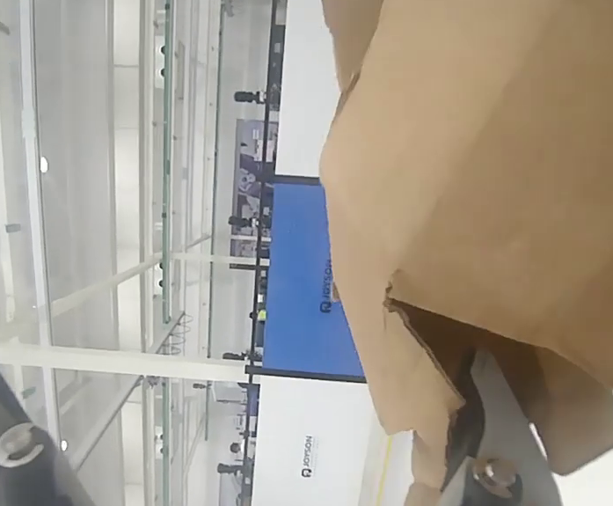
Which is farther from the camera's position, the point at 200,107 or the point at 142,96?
the point at 200,107

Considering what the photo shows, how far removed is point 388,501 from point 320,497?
27.82 inches

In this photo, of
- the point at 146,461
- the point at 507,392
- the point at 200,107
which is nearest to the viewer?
the point at 507,392

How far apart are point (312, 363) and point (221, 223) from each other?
330.5 centimetres

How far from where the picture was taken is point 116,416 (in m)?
5.036

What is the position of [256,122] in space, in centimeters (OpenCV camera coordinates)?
(-72.8, -183.8, 635.4)

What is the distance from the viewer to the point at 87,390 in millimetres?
4834

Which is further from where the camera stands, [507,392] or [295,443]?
[295,443]

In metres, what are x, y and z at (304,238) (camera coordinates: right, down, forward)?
(-0.016, -0.108, 3.267)

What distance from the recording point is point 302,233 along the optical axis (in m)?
3.262

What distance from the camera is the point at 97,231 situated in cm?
498.9

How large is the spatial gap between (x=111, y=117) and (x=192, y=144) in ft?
3.621

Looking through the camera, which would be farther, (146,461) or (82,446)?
(146,461)

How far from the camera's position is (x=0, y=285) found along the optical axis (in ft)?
12.710

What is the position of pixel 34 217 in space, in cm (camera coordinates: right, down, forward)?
(-270.0, -38.1, 400.6)

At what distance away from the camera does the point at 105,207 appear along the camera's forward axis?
201.49 inches

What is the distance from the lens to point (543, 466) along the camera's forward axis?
87mm

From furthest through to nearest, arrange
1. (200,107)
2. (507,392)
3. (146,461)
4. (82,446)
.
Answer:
1. (200,107)
2. (146,461)
3. (82,446)
4. (507,392)

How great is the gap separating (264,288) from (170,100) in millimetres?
3318

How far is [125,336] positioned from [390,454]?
3599 millimetres

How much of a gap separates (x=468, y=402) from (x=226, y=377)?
388.7 cm

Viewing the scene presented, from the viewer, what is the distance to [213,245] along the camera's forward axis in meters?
5.993

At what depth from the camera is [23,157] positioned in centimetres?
396.1
